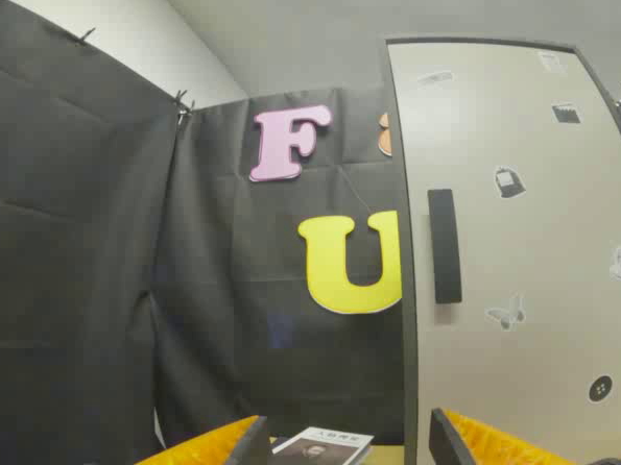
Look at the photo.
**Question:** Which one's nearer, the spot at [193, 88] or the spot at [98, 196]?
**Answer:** The spot at [98, 196]

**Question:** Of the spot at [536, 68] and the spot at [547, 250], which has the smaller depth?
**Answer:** The spot at [547, 250]

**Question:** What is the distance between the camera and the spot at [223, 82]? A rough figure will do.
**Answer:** 246cm

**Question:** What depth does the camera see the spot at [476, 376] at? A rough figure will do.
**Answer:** 34cm

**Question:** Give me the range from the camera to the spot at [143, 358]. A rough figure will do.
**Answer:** 88cm

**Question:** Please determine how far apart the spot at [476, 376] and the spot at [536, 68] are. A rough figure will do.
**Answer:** 58cm

